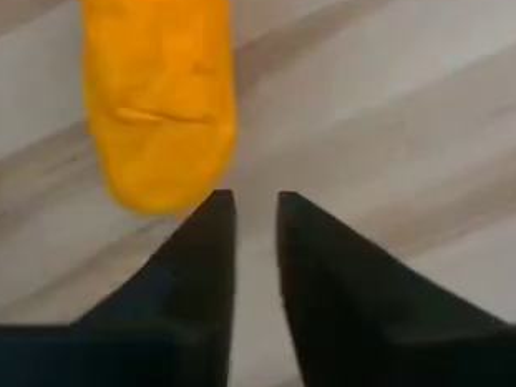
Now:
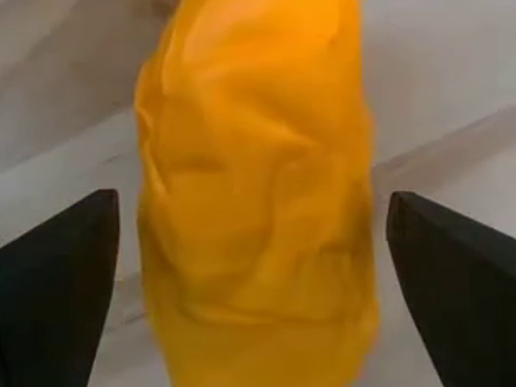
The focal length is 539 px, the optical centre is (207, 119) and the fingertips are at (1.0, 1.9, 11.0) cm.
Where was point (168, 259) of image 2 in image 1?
[97, 82]
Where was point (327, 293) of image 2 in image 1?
[196, 101]
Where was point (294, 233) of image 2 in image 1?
[173, 57]
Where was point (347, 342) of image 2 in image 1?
[214, 140]
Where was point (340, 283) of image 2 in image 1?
[206, 96]
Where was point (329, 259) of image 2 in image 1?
[197, 78]
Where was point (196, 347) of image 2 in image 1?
[117, 140]
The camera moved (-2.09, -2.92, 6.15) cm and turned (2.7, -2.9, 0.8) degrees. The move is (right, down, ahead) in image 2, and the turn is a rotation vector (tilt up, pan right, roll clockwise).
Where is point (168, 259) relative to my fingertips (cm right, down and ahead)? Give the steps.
Match in image 1: (97, 82)
Lens distortion: small
Without the rotation = (97, 82) rotated by (-2.7, 2.9, -0.8) degrees = (125, 109)
Shift in y = 109 - 259 = -150 px
Pixels from centre = 109 - 119 = -10 px
Depth = (focal length * move down - pixels from centre * move ahead) / shift = (539 * (-2.92) - (-10) * 6.15) / (-150) = (-1573.88 - (-61.5)) / (-150) = -1512.38 / (-150) = 10.1 cm
Right of the camera = (x - centre x) * depth / focal length = (168 - 207) * 10.1 / 539 = -0.7 cm
Down from the camera = (y - centre y) * depth / focal length = (259 - 119) * 10.1 / 539 = 2.6 cm
From the fingertips = (right, down, depth) - fingertips = (-0.7, 2.6, 10.1) - (1.0, 1.9, 11.0) = (-1.7, 0.7, -0.9) cm
Between the fingers? yes
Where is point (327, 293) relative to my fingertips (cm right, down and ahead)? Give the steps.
Match in image 1: (196, 101)
Lens distortion: small
Without the rotation = (196, 101) rotated by (-2.7, 2.9, -0.8) degrees = (223, 126)
Shift in y = 126 - 293 = -167 px
Pixels from centre = 126 - 119 = 7 px
Depth = (focal length * move down - pixels from centre * move ahead) / shift = (539 * (-2.92) - 7 * 6.15) / (-167) = (-1573.88 - 43.05) / (-167) = -1616.93 / (-167) = 9.7 cm
Right of the camera = (x - centre x) * depth / focal length = (327 - 207) * 9.7 / 539 = 2.2 cm
Down from the camera = (y - centre y) * depth / focal length = (293 - 119) * 9.7 / 539 = 3.1 cm
From the fingertips = (right, down, depth) - fingertips = (2.2, 3.1, 9.7) - (1.0, 1.9, 11.0) = (1.2, 1.2, -1.3) cm
Between the fingers? yes
